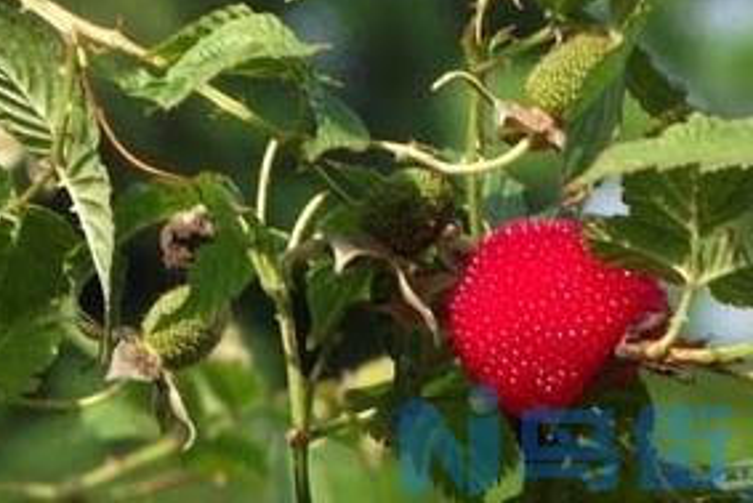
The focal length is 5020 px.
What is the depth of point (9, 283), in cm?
56.6
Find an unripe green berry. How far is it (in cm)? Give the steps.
Location: (568, 73)
Edge pixels: (536, 105), (602, 35)
Apparent size = √((602 - 536)² + (105 - 35)²) = 96 px
Actual size ≈ 1.1 cm
Depth = focal length × actual size / apparent size = 5020 × 1.1 / 96 = 57.5 cm
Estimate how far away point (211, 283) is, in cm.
56.6
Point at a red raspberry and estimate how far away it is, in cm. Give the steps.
Location: (544, 312)
Edge pixels: (456, 349), (650, 278)
Apparent size = √((650 - 456)² + (349 - 278)²) = 207 px
Actual size ≈ 2.3 cm
Depth = focal length × actual size / apparent size = 5020 × 2.3 / 207 = 55.8 cm
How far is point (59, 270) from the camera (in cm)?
56.6
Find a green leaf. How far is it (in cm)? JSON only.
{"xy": [17, 91], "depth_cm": 55.8}
